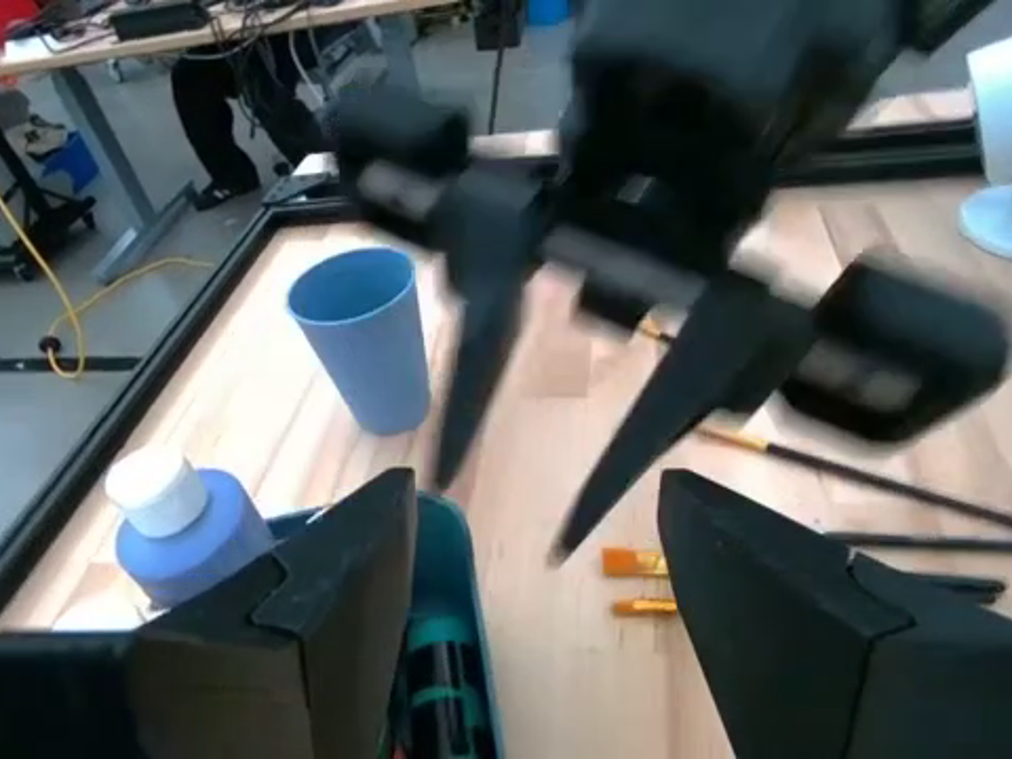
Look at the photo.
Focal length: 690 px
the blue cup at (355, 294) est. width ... 6.7 cm
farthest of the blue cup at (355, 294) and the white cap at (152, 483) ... the blue cup
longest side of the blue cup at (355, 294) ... 12.0 cm
